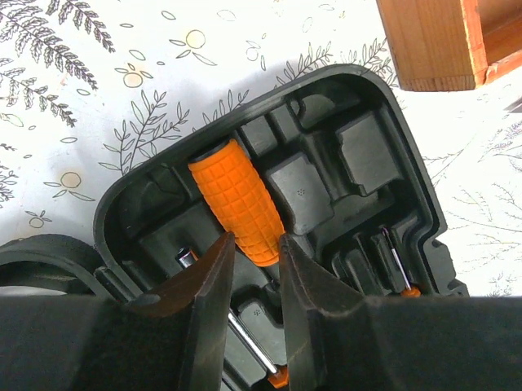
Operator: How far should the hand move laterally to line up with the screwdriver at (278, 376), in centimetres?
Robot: Right by 1.3 centimetres
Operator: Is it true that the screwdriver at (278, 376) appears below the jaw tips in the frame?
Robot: Yes
